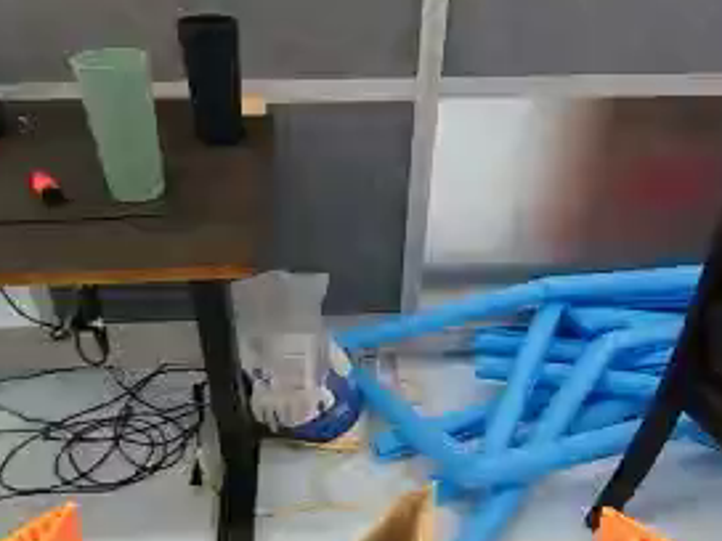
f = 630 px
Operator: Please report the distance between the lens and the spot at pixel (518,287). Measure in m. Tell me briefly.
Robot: About 1.52 metres.
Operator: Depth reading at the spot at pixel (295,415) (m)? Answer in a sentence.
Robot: It's about 1.28 metres away.
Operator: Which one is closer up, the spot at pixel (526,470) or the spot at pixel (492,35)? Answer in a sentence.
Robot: The spot at pixel (526,470) is closer.
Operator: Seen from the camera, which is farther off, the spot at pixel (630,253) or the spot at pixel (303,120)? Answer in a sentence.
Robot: The farther one is the spot at pixel (630,253).
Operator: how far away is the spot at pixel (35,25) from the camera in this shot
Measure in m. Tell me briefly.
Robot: Depth: 1.14 metres.
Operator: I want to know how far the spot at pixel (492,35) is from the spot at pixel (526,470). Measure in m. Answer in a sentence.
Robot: It comes to 0.80 metres.
